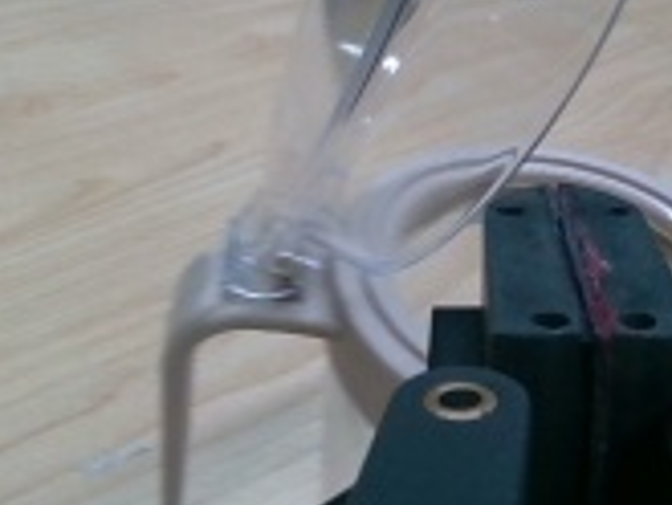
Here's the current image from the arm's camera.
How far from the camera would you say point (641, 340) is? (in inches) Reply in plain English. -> The depth at point (641, 340) is 3.0 inches.
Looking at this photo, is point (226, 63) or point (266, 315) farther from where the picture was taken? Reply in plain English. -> Checking point (226, 63) against point (266, 315), the farther from the camera turns out to be point (226, 63).
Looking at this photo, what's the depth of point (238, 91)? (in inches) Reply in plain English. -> Point (238, 91) appears at a camera distance of 14.7 inches.
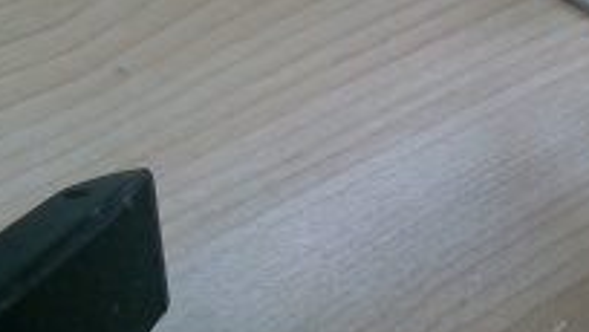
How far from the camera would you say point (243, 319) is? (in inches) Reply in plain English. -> The depth at point (243, 319) is 4.6 inches.
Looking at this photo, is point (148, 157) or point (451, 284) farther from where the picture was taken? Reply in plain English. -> Checking point (148, 157) against point (451, 284), the farther from the camera turns out to be point (148, 157).
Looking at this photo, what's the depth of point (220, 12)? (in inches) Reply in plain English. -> Point (220, 12) appears at a camera distance of 6.2 inches.
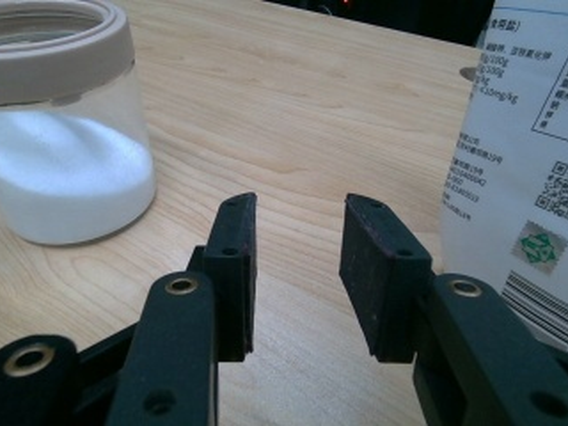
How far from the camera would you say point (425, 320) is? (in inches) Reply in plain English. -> The depth at point (425, 320) is 3.0 inches.
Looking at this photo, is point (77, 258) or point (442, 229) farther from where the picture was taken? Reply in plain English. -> Checking point (77, 258) against point (442, 229), the farther from the camera turns out to be point (77, 258).
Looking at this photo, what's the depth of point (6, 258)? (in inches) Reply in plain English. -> Point (6, 258) appears at a camera distance of 6.8 inches.
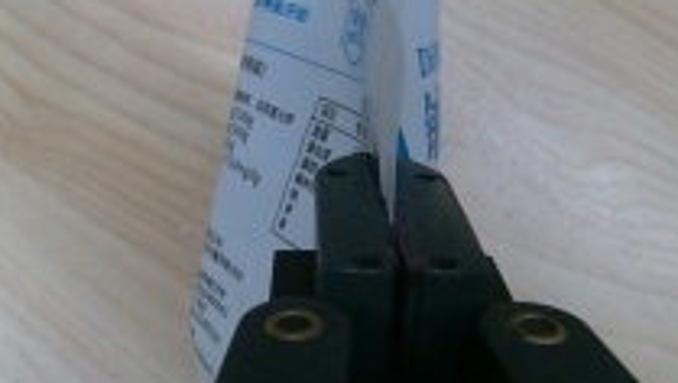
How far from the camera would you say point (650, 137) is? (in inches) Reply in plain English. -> The depth at point (650, 137) is 9.2 inches.
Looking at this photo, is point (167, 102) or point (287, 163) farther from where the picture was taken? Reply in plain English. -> Checking point (167, 102) against point (287, 163), the farther from the camera turns out to be point (167, 102).
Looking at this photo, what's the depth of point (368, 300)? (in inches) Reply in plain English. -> Point (368, 300) appears at a camera distance of 3.2 inches.
